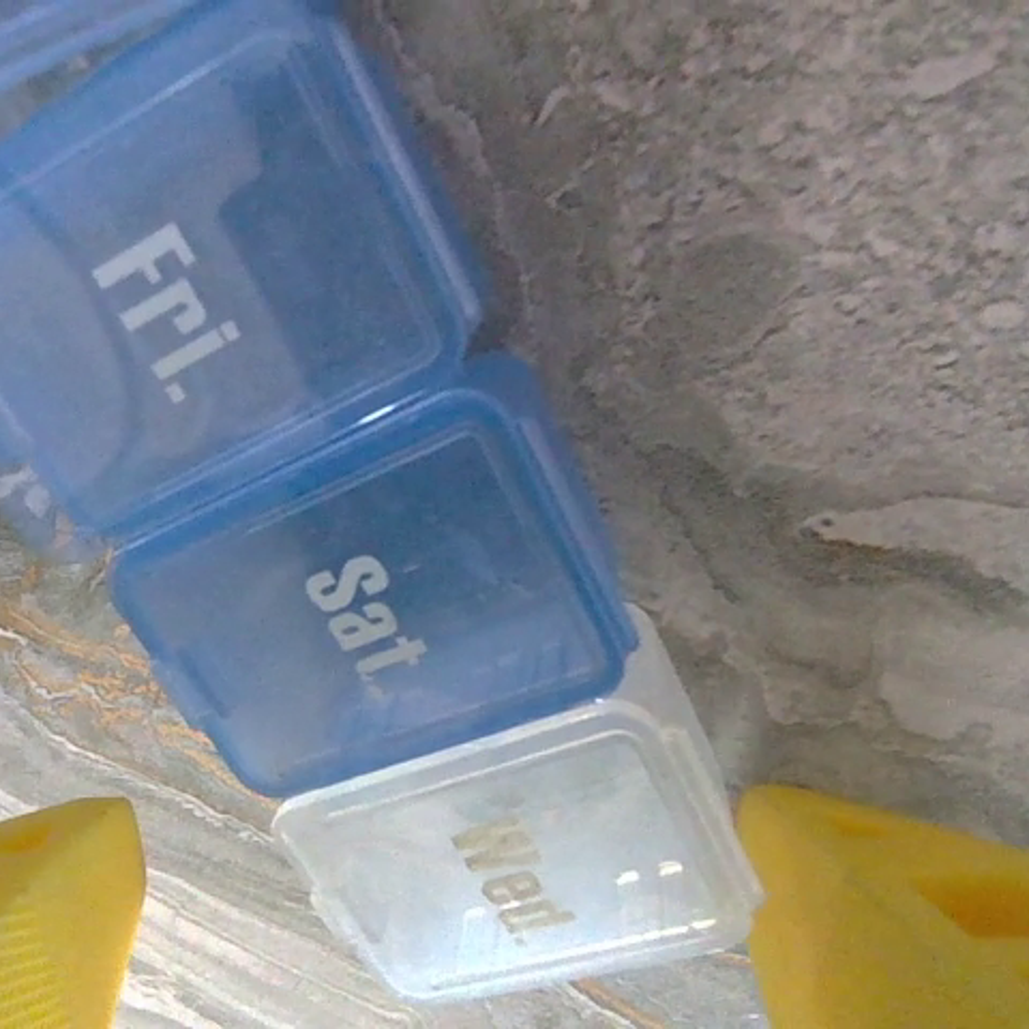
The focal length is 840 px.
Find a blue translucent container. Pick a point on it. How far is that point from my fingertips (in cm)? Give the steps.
Where the fingertips would meet: pixel (436, 832), depth ≈ 9.3 cm
Blue translucent container: pixel (397, 599), depth ≈ 7.0 cm
Ahead = object depth - fingertip depth = 7.0 - 9.3 = -2.3 cm
Right of the fingertips ≈ -0.4 cm
Down from the fingertips ≈ -2.8 cm
Straight-line distance = √(ahead² + right² + down²) = √((-2.3)² + (-0.4)² + (-2.8)²) = 3.6 cm
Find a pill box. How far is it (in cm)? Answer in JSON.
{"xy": [560, 847], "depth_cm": 8.1}
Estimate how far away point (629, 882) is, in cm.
8.3
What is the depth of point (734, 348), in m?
0.077
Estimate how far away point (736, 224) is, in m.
0.073
